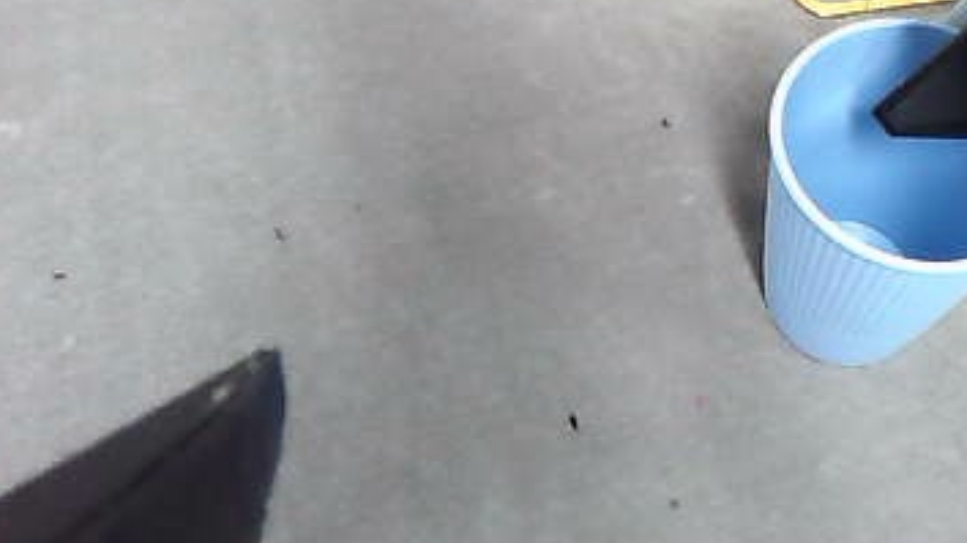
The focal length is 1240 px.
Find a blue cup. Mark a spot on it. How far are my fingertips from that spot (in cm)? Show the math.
Where the fingertips would meet: at (642, 385), depth ≈ 13.3 cm
Blue cup: at (905, 222), depth ≈ 42.9 cm
Forward = object depth − fingertip depth = 42.9 − 13.3 = 29.6 cm
Right of the fingertips ≈ 9.1 cm
Down from the fingertips ≈ 0.3 cm
Straight-line distance = √(forward² + right² + down²) = √(29.6² + 9.1² + 0.3²) = 31.0 cm
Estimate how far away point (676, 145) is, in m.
0.472
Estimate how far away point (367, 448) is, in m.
0.407
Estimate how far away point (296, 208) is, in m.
0.451
